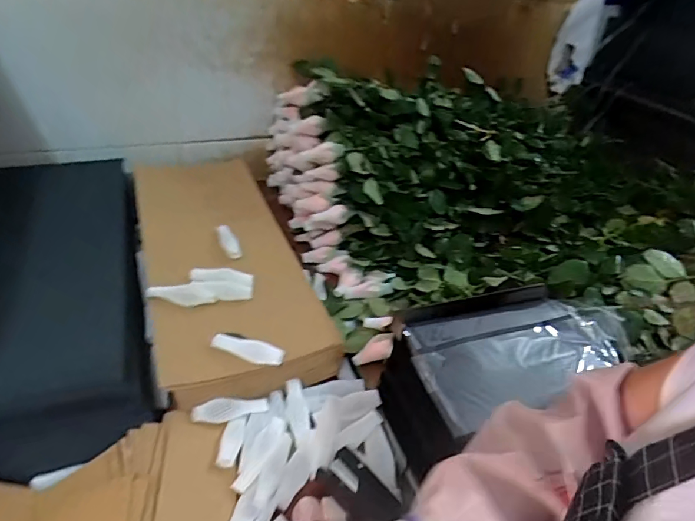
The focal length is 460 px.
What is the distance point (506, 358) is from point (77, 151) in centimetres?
85.6

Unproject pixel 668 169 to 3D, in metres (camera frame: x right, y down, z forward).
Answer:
(0.748, -0.211, 1.068)

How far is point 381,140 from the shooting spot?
898mm

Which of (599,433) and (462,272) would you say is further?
(462,272)

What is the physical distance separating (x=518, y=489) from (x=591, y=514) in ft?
0.217

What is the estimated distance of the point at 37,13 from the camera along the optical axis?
0.720 m

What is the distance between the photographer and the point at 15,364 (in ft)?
1.586

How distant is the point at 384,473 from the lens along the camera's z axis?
1.749 feet

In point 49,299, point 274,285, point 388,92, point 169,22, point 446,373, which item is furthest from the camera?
point 388,92

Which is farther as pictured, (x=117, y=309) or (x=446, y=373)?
(x=117, y=309)

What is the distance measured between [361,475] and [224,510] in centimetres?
14.6

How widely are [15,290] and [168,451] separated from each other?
285mm

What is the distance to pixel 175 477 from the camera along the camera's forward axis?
46.4 cm

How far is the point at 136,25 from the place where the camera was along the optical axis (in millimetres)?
778

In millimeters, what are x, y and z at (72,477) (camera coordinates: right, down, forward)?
(-275, 216, 462)

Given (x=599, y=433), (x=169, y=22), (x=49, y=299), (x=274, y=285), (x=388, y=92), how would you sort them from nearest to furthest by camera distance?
(x=599, y=433)
(x=49, y=299)
(x=274, y=285)
(x=169, y=22)
(x=388, y=92)

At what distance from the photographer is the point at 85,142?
89.4 centimetres

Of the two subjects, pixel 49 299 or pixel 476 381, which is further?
pixel 49 299

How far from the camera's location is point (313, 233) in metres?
0.846

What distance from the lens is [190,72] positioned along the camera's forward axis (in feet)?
2.880

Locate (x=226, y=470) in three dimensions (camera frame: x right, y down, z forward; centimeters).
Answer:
(-13.1, 22.6, 49.9)

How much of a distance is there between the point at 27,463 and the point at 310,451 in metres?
0.287

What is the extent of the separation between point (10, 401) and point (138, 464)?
138 millimetres
